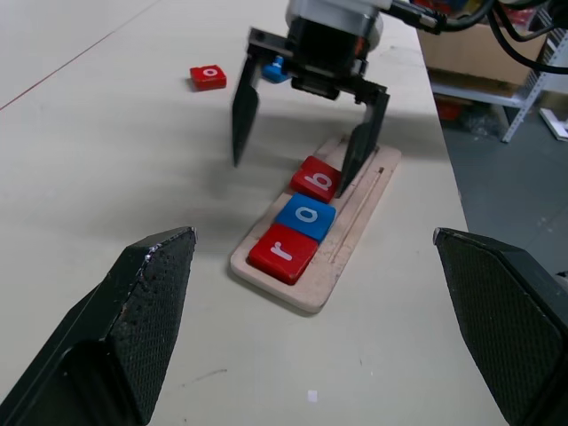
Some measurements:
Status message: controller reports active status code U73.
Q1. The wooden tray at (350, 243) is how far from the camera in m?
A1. It's 0.223 m away.

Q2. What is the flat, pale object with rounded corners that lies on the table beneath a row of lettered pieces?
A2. It is a wooden tray with a recessed surface.

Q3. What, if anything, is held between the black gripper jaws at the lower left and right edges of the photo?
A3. Nothing; the jaws are empty.

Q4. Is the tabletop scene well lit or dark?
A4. Well lit.

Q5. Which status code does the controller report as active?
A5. The controller reports status code U73 as active.

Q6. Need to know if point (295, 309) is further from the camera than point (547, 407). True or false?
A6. true

